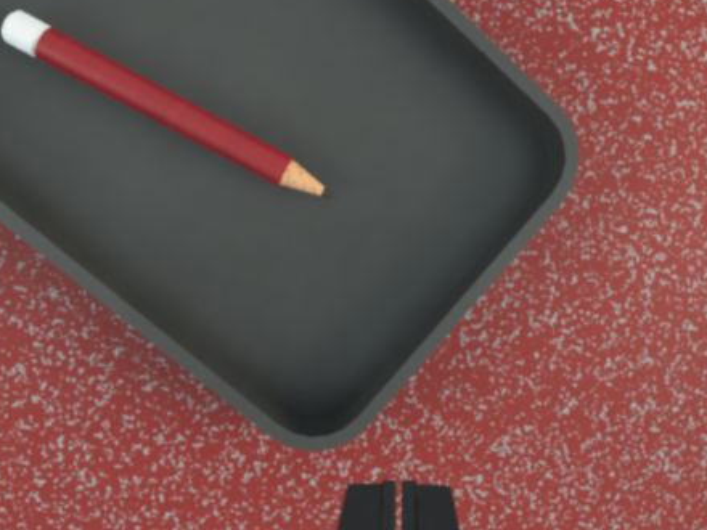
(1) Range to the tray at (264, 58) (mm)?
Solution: 201mm
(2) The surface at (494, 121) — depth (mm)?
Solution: 206mm
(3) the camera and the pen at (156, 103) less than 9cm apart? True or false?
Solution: False
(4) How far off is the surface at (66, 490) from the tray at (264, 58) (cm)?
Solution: 14.3cm
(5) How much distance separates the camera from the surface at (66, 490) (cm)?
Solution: 21.2cm
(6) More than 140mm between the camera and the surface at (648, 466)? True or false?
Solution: True
